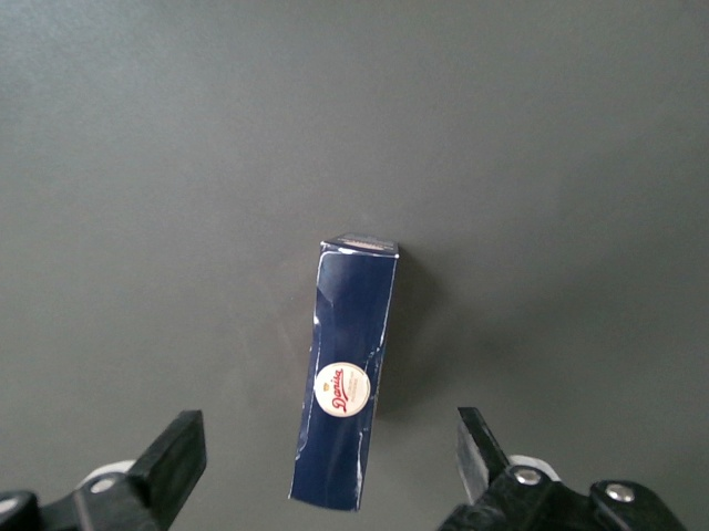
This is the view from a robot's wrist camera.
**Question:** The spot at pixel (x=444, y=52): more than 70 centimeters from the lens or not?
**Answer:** No

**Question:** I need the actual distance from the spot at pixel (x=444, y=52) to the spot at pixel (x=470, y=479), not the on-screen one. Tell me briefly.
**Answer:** My estimate is 30.7 centimeters.

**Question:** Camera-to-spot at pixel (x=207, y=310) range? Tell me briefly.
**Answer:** 36.7 centimeters.

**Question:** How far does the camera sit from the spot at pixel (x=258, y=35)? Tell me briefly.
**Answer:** The camera is 33.5 centimeters from the spot at pixel (x=258, y=35).

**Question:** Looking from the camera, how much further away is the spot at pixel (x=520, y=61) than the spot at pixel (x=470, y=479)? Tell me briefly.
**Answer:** The spot at pixel (x=520, y=61) sits 19.8 centimeters further back.

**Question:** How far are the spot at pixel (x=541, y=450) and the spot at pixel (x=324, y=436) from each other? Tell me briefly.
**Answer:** Just about 22.1 centimeters.

